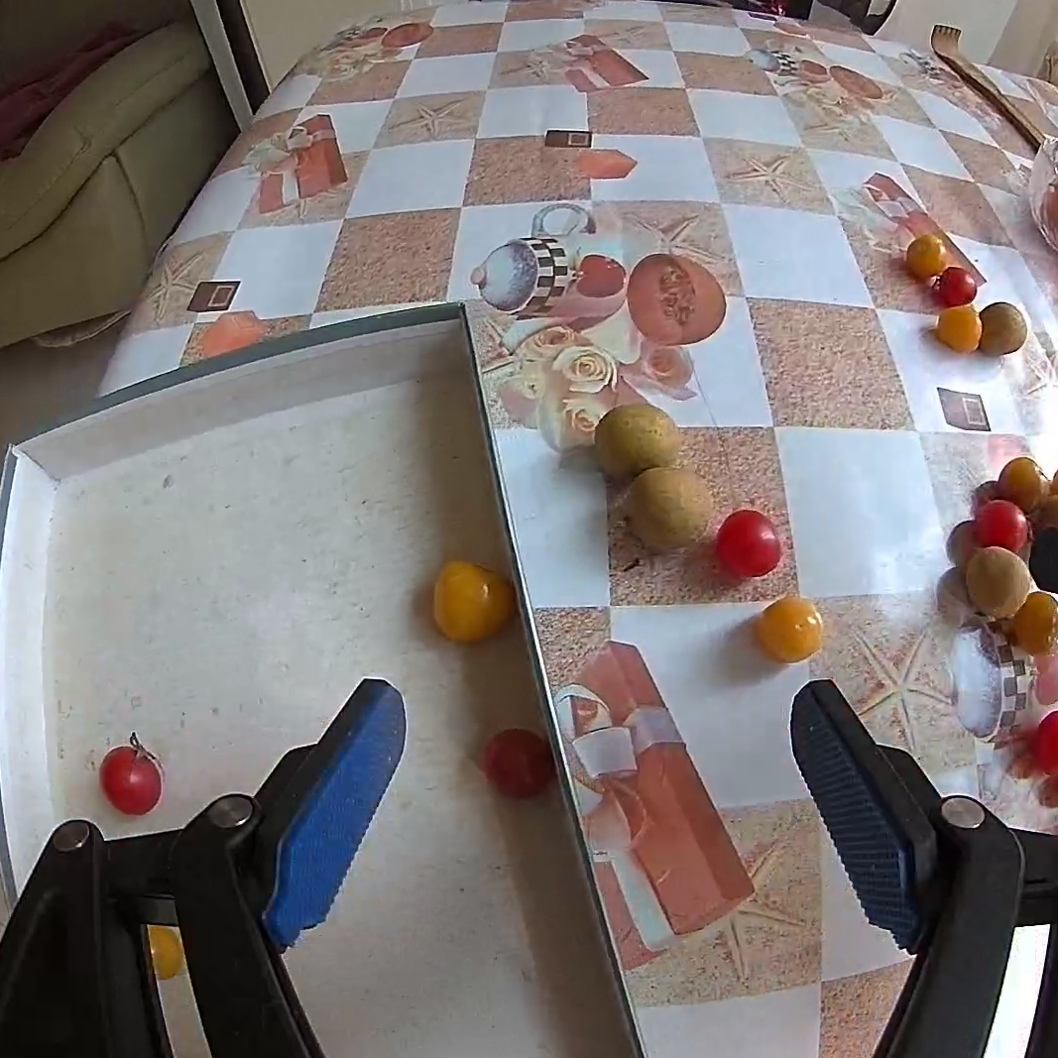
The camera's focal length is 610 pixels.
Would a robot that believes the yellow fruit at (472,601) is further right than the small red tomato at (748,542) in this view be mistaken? Yes
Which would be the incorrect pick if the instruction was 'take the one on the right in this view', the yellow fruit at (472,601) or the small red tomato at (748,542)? The yellow fruit
